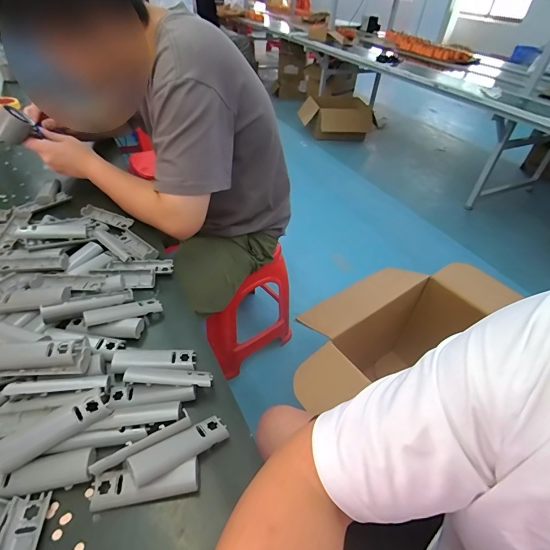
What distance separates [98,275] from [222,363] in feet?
2.533

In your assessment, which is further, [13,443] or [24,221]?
[24,221]

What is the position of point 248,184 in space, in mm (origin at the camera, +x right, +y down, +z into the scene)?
(-68, -229, 836)

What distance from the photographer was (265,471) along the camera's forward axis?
29.7cm

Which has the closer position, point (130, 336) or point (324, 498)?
point (324, 498)

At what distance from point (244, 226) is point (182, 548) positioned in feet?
2.303

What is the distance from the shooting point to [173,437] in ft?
1.178

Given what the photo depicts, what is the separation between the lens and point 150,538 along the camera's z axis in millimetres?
316

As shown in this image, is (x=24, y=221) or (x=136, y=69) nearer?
(x=24, y=221)

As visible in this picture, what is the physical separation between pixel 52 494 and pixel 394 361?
1.308 metres

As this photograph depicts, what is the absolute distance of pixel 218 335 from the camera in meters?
1.205

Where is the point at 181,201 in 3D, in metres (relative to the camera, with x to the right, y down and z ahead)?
(-0.183, -0.144, 0.646)

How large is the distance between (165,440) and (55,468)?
4.41 inches

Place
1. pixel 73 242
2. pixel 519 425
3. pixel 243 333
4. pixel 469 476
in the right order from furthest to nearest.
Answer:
1. pixel 243 333
2. pixel 73 242
3. pixel 469 476
4. pixel 519 425

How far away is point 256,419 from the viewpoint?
1.357 metres

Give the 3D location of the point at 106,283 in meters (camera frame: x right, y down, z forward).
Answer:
(-0.273, 0.014, 0.535)

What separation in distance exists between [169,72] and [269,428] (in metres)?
0.708

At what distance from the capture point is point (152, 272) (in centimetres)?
56.4

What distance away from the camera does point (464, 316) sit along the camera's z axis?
3.711 ft

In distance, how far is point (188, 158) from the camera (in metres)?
0.635

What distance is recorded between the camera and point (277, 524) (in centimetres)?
26.3

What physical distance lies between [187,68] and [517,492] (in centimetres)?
69.9

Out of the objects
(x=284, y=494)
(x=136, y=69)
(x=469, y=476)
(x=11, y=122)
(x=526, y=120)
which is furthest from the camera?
(x=526, y=120)
